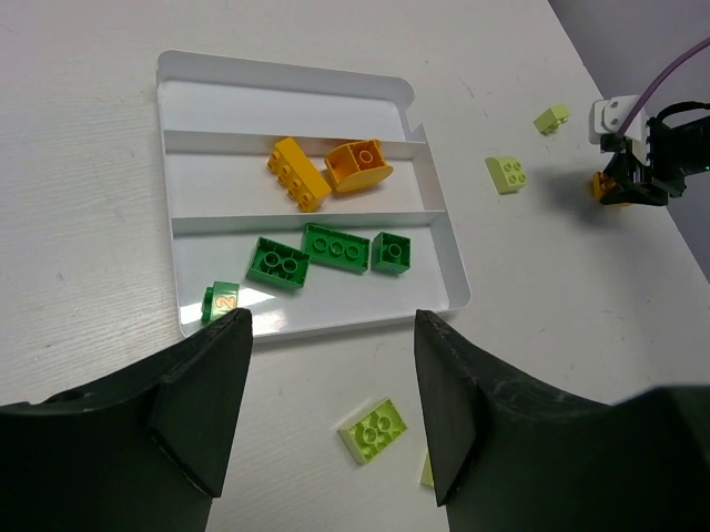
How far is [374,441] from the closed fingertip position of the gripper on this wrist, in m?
0.238

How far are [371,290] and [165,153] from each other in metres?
0.223

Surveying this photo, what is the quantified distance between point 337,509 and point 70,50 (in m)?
0.455

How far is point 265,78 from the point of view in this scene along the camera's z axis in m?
0.436

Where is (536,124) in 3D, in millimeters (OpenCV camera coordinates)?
(262, -201, 598)

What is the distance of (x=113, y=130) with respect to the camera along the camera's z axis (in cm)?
37.5

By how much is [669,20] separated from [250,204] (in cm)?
69.4

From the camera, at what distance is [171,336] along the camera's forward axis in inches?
13.35

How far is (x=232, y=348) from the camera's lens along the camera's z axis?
0.408ft

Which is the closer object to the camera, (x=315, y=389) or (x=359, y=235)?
(x=315, y=389)

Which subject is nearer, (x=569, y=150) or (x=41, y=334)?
(x=41, y=334)

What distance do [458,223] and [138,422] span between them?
0.454m

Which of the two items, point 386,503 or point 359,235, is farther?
point 359,235

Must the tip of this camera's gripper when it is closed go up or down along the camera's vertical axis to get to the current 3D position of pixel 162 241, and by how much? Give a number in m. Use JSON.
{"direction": "up", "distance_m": 0.041}

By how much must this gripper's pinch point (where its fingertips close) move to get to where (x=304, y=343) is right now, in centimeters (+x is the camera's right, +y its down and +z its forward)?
(-3.1, 4.6, 22.8)

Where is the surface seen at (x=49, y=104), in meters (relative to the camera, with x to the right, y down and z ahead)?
(-0.249, -0.139, 0.361)

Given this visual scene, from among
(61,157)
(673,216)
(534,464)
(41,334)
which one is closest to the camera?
(534,464)

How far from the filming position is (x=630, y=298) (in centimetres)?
55.6

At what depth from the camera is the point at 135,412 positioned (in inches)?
2.71

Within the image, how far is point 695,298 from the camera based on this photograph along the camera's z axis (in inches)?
23.87

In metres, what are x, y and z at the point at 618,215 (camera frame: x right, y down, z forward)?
(0.380, -0.076, 0.603)

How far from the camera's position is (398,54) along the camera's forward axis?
1.773 ft

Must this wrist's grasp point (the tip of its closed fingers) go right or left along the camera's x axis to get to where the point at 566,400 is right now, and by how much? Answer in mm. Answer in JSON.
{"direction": "right", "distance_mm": 42}

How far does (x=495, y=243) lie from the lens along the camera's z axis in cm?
49.9

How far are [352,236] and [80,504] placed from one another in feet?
1.186

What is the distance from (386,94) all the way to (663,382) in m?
0.483

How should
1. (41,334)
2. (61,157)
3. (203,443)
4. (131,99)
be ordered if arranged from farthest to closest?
(131,99) → (61,157) → (41,334) → (203,443)
